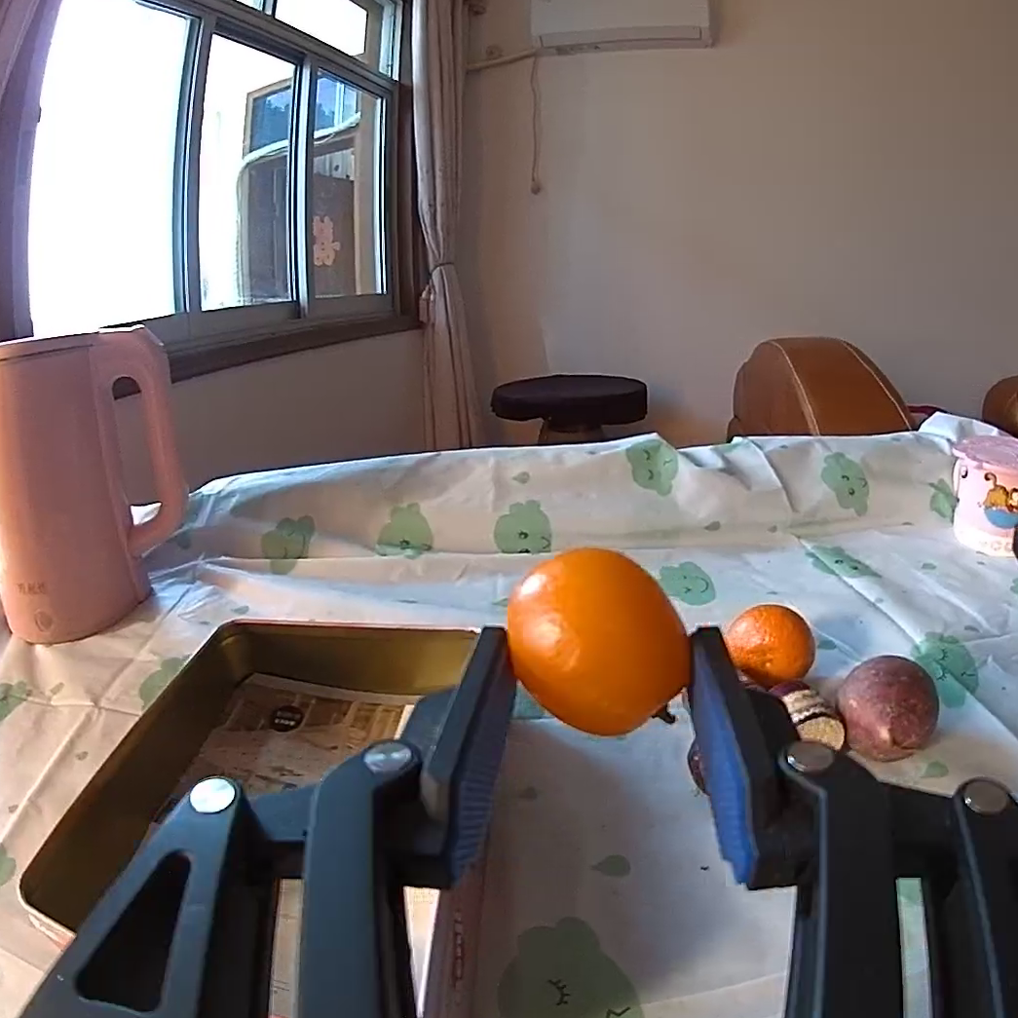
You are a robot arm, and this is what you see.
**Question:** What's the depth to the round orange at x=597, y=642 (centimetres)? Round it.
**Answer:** Looks like 10 cm.

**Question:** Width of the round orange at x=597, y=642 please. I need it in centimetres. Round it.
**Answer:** roughly 3 cm

